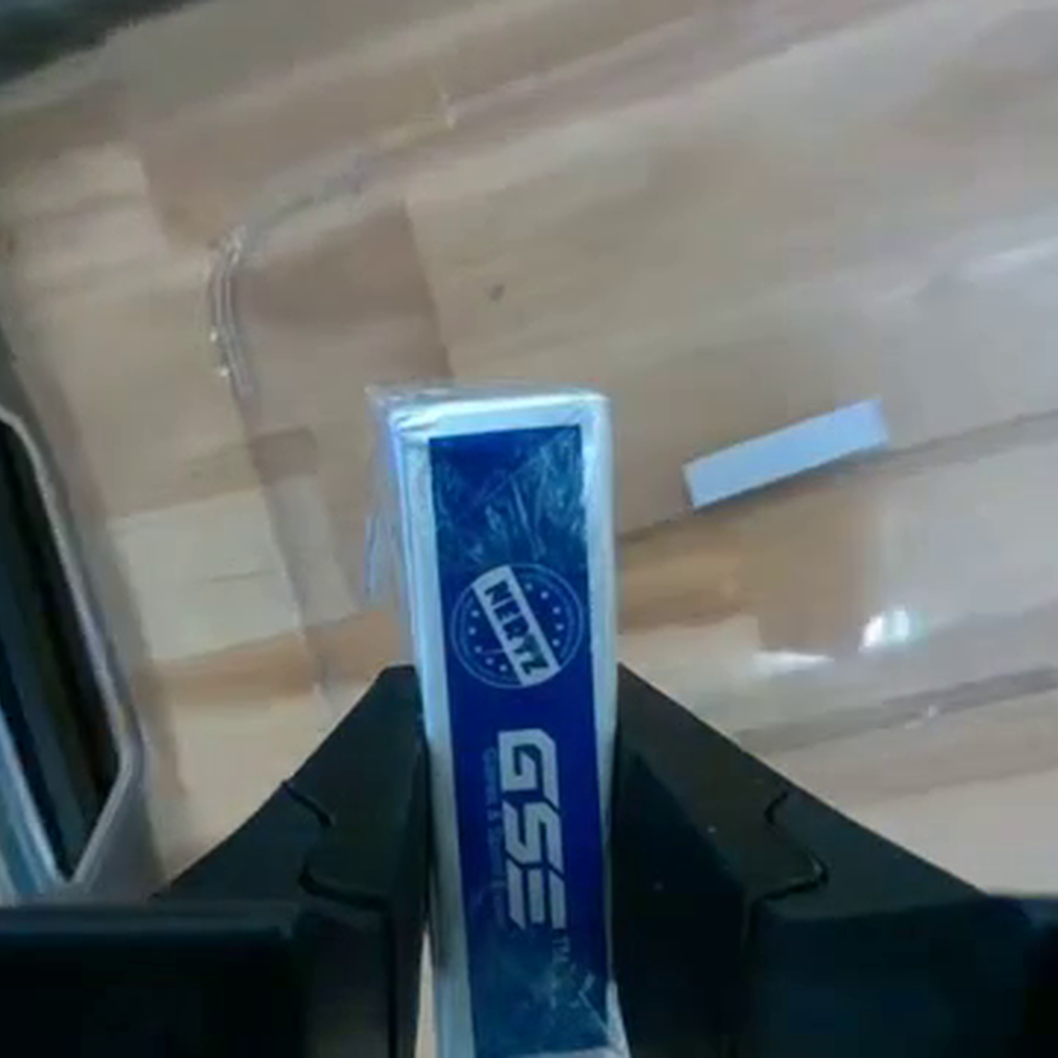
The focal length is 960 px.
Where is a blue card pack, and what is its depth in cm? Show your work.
Location: (506, 706)
Opposite edges: (424, 727), (615, 722)
Size in pixels = √((615 − 424)² + (727 − 722)²) = 191 px
Physical size ≈ 1.7 cm
Depth = focal length × physical size / size in pixels = 960 × 1.7 / 191 = 8.5 cm
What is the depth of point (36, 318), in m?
0.221
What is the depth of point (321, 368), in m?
0.210
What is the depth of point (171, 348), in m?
0.216
